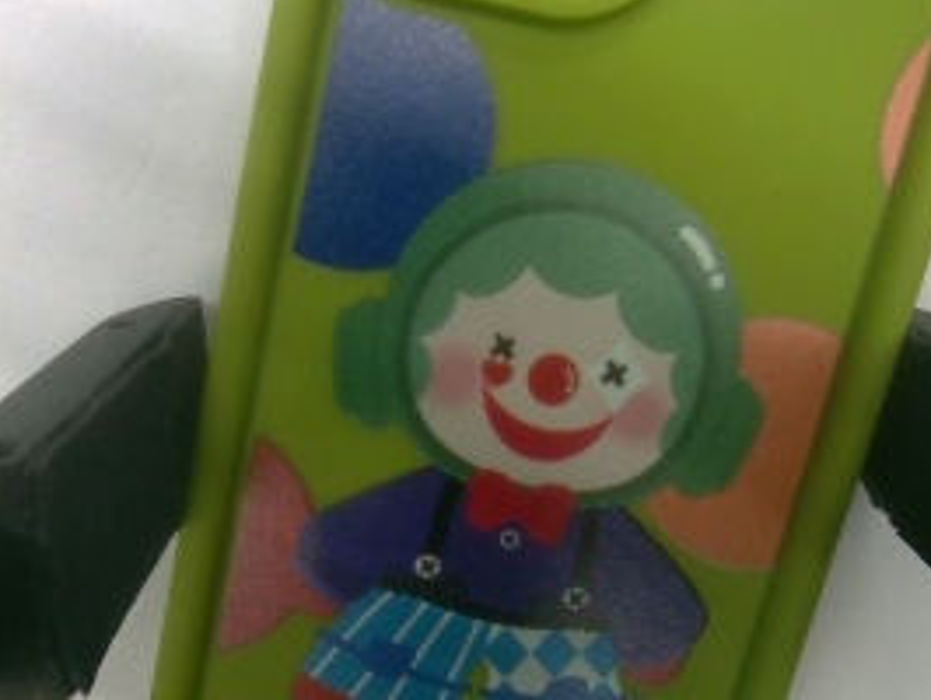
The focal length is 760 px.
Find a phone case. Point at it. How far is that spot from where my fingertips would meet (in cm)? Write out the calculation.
Where the fingertips would meet: pixel (517, 338), depth ≈ 11.2 cm
Phone case: pixel (614, 113), depth ≈ 7.4 cm
Forward = object depth − fingertip depth = 7.4 − 11.2 = -3.8 cm
Right of the fingertips ≈ 0.6 cm
Down from the fingertips ≈ -2.5 cm
Total distance = √(forward² + right² + down²) = √((-3.8)² + 0.6² + (-2.5)²) = 4.6 cm
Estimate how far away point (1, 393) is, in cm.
10.0
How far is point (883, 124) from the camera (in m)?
0.074
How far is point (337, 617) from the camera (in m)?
0.083
